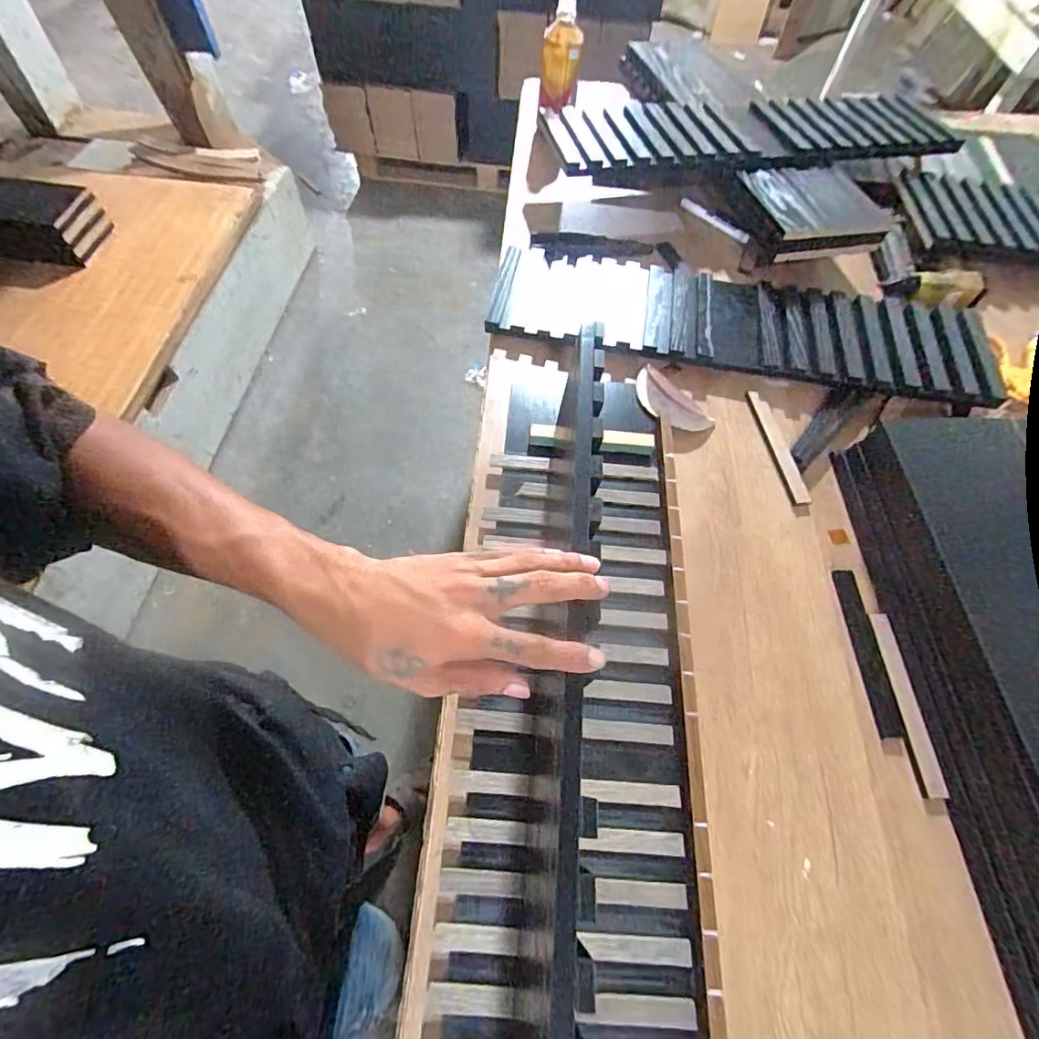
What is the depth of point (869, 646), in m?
0.549
